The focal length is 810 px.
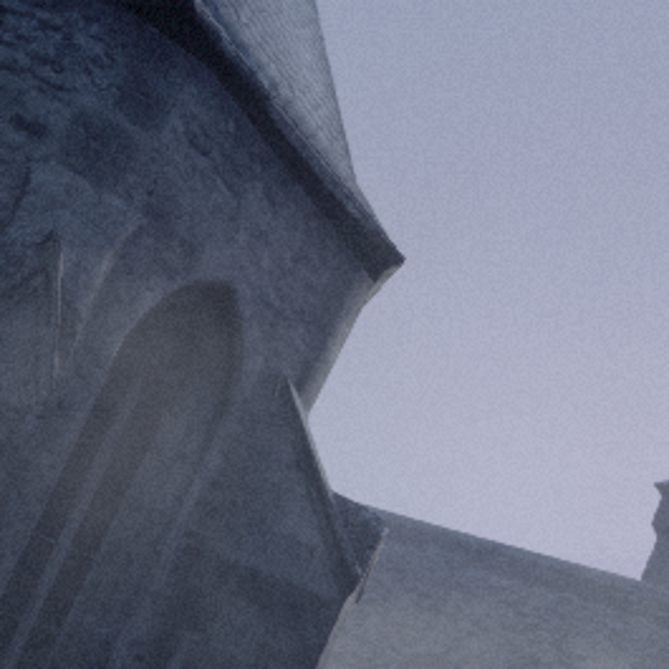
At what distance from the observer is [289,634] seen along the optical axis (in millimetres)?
6059

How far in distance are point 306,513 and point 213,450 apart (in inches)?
36.1

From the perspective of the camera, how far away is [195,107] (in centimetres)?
573

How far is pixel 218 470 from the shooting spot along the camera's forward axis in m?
6.40

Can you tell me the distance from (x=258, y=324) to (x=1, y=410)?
2963 mm

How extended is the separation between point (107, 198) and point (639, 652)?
16.9 m

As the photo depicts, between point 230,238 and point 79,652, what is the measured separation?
3.33m

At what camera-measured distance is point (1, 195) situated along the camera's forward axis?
16.4 feet

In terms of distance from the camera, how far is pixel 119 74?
215 inches

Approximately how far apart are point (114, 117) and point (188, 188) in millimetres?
666

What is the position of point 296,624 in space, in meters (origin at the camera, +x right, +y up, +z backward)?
(-0.28, -2.27, -6.09)

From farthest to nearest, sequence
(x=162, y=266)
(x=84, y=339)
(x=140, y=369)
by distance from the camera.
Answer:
(x=140, y=369) → (x=162, y=266) → (x=84, y=339)

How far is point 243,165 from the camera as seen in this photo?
6180 millimetres

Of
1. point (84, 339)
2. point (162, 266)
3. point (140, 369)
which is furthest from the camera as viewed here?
point (140, 369)

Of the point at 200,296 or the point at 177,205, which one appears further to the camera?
the point at 200,296

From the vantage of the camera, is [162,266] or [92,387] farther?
[162,266]

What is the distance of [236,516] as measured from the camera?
651 centimetres

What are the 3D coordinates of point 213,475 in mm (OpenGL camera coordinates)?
(-976, -1131, -6364)

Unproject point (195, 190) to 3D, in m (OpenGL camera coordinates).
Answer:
(-0.99, 0.95, -5.83)

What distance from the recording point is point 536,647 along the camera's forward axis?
18.2 meters

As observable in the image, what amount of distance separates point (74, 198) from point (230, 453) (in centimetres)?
238

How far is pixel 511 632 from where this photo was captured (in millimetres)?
18846

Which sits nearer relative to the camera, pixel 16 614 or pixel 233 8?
pixel 16 614
